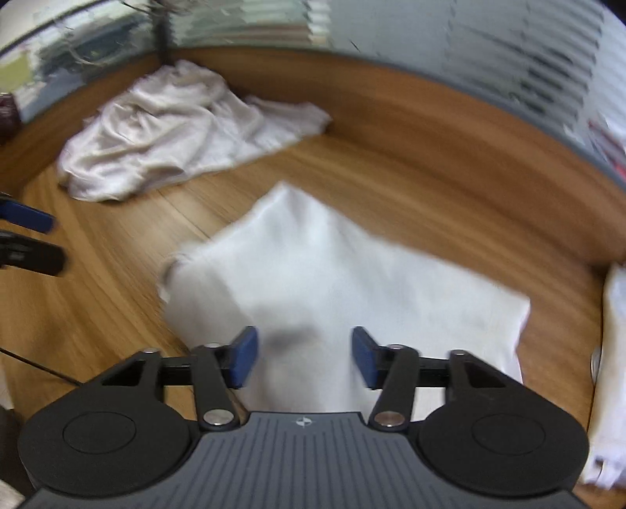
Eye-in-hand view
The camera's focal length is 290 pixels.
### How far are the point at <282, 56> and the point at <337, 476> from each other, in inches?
~19.1 inches.

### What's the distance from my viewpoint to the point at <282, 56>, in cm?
~36.1 centimetres.

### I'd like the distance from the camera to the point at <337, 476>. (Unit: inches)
~1.6 inches.

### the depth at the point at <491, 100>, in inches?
~9.4 inches.

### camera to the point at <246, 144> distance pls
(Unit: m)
~0.384 metres.

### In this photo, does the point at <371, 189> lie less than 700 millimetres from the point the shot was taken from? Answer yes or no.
Yes.

